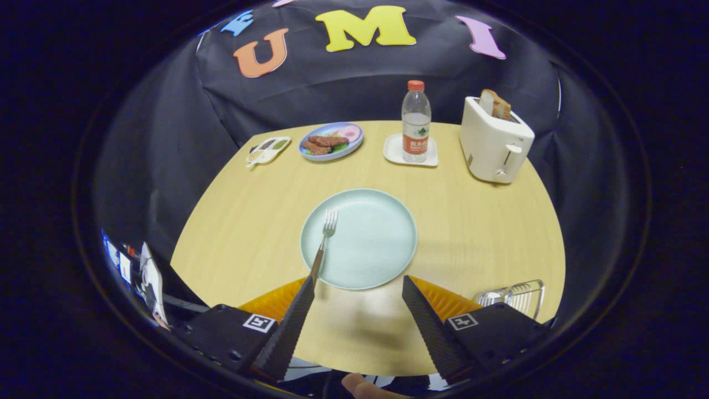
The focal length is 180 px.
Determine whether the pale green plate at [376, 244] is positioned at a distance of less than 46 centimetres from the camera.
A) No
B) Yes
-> B
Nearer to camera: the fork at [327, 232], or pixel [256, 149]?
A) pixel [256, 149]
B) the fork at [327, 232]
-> B
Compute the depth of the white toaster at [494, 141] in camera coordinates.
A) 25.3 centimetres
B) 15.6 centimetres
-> A
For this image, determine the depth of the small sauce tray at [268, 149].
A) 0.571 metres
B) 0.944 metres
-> A
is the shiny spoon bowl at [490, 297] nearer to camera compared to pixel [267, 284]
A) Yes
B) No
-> A
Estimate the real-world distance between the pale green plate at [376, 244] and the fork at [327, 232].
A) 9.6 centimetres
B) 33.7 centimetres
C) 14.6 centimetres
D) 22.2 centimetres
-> A
